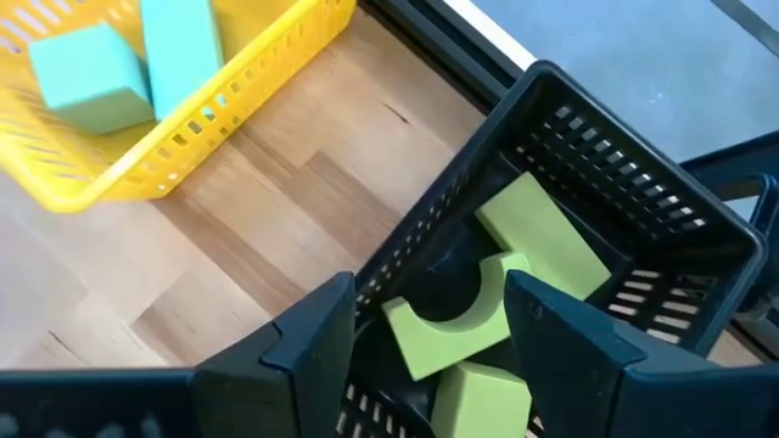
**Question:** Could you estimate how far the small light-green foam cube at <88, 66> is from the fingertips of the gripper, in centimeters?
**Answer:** Something like 15.9 cm.

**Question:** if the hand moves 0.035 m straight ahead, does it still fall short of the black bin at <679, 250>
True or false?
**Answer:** True.

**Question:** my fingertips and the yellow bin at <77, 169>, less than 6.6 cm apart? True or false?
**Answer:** False.

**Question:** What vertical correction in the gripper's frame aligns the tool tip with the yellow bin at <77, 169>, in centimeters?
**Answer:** For the arm to point straight at the yellow bin at <77, 169>, its up/down shift in the gripper frame is 2.3 cm up.

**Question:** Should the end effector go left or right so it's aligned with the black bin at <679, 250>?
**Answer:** My answer: right.

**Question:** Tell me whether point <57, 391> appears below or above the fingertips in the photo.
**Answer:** In the photo, point <57, 391> is below the fingertips.

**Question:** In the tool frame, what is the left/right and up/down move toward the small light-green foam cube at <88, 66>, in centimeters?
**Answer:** Move the gripper 13.1 cm to the left and 5.8 cm up.

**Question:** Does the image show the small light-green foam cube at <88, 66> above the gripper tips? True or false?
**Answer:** True.

